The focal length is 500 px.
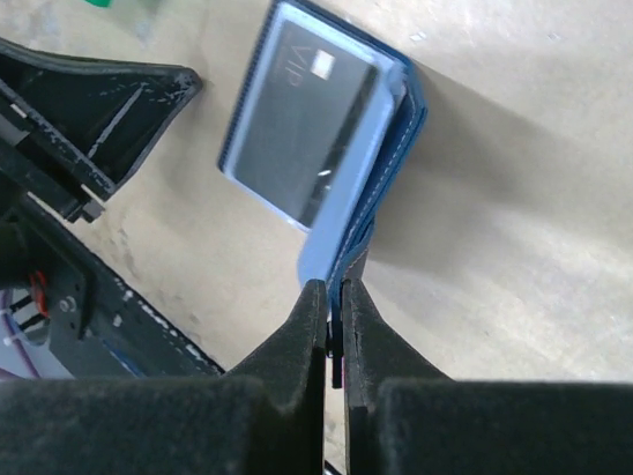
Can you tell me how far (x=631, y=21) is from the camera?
0.166 metres

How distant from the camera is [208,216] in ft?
1.039

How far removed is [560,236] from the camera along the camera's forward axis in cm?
19.5

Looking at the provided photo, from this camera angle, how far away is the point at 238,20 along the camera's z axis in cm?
26.9

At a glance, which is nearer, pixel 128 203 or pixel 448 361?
pixel 448 361

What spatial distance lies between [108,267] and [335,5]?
273 mm

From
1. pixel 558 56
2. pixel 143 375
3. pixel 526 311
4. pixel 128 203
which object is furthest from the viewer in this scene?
pixel 143 375

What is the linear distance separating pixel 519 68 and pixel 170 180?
0.224 metres

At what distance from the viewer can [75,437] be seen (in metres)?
0.033

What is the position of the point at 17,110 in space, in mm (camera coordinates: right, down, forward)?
(-126, -54, 216)

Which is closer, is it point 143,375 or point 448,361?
point 448,361

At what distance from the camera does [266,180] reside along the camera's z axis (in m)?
0.267

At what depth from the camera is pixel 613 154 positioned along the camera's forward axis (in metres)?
0.178

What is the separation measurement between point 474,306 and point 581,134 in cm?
8.6

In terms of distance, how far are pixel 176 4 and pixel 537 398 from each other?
31.3cm

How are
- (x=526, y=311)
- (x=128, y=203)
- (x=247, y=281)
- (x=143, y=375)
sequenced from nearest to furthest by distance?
(x=526, y=311) < (x=247, y=281) < (x=128, y=203) < (x=143, y=375)

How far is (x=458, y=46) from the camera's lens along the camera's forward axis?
0.203 m

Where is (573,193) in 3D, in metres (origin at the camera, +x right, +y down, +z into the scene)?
(0.100, -0.017, 0.189)

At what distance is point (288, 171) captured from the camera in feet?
0.840

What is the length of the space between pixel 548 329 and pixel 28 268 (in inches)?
16.46

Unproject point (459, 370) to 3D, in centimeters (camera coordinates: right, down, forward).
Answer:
(6.8, 6.3, 23.5)

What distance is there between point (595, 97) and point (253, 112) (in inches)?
6.26

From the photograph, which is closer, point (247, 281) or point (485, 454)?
point (485, 454)
